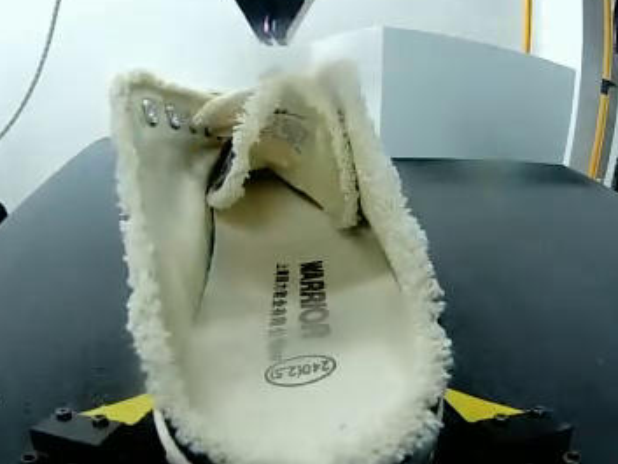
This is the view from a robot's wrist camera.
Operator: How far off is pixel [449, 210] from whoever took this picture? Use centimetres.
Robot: 25.7
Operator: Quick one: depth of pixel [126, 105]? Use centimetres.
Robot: 10.9
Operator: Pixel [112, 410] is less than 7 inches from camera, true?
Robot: Yes.
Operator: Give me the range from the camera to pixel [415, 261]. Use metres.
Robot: 0.090
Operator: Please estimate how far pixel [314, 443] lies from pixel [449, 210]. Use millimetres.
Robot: 230
